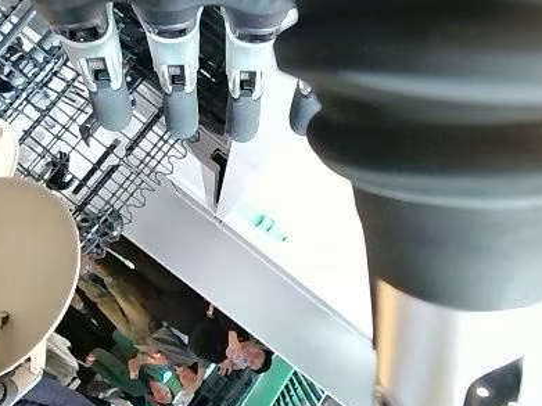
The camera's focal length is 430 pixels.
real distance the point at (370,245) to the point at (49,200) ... 35.8 cm.
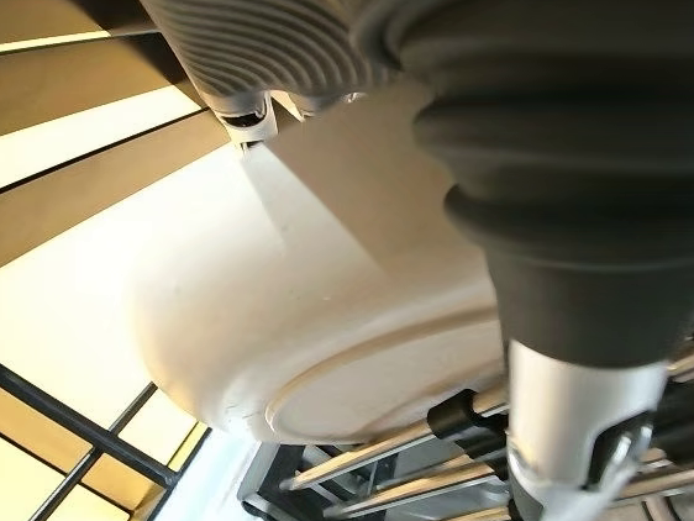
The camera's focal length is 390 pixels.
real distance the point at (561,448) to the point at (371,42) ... 8.0 cm.
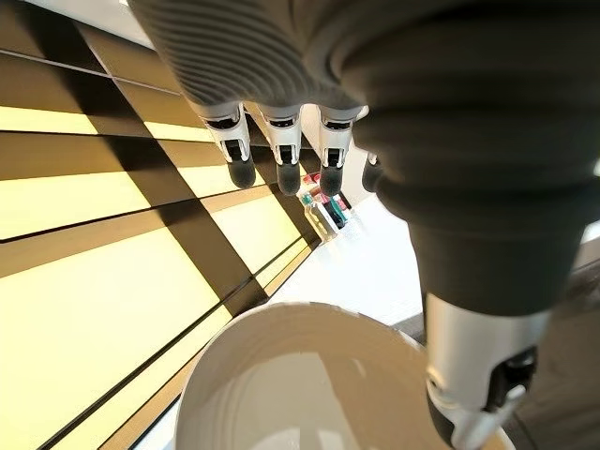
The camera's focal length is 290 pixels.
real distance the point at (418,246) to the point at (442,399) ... 4.6 cm.
